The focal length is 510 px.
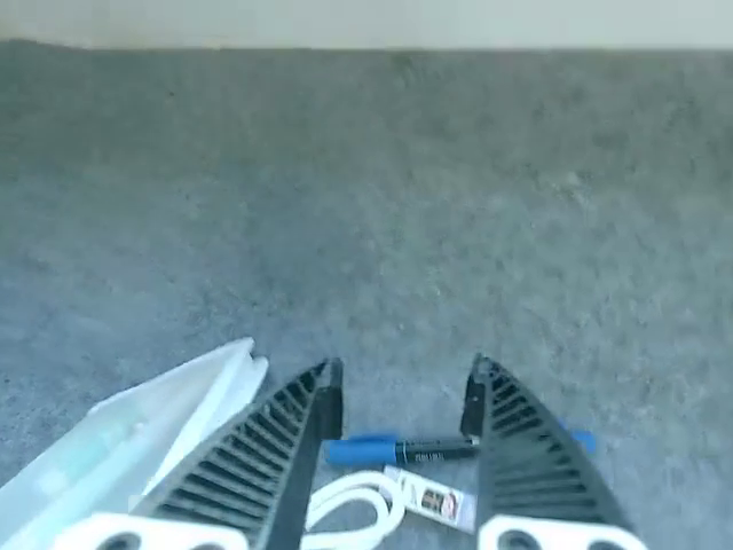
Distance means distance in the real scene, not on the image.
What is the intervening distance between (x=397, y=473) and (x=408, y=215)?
0.514 ft

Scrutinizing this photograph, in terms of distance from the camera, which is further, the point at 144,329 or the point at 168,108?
the point at 168,108

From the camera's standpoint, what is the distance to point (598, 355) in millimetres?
273

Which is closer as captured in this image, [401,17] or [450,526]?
[450,526]

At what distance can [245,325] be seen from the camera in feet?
1.114

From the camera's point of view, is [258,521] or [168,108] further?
[168,108]

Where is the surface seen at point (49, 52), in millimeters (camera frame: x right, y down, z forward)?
(-329, -222, 511)

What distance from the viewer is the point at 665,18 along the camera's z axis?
12.76 inches

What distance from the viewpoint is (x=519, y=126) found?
1.102 feet

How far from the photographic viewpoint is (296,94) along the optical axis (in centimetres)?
40.1

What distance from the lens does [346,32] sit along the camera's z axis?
0.395 metres

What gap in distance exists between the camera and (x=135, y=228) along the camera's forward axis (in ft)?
1.301

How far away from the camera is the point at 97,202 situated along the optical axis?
41.8 cm

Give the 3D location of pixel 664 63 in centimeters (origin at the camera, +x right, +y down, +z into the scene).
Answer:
(17.8, -13.3, 32.5)

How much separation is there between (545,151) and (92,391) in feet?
1.119

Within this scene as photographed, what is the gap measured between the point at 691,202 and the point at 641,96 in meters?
0.077

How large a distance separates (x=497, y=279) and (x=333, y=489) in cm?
14.8
